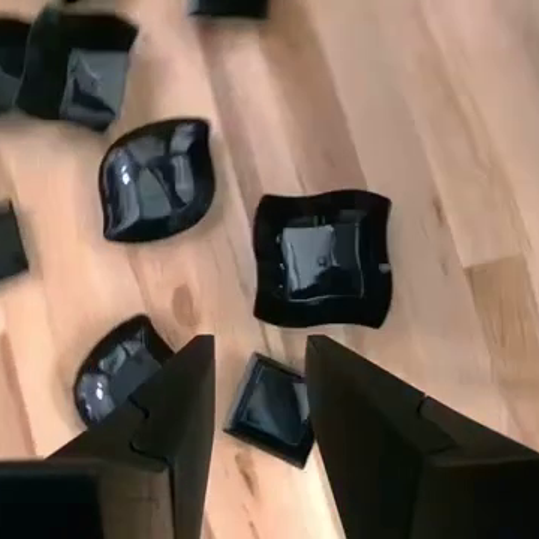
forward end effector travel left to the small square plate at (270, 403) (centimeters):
19.9
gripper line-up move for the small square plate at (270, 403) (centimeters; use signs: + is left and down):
[-2.5, 15.9]
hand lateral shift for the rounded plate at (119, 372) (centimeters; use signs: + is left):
8.6
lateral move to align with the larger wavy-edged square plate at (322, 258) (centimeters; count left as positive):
-5.8
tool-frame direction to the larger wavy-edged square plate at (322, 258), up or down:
down
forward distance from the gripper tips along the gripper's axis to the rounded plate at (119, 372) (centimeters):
21.2
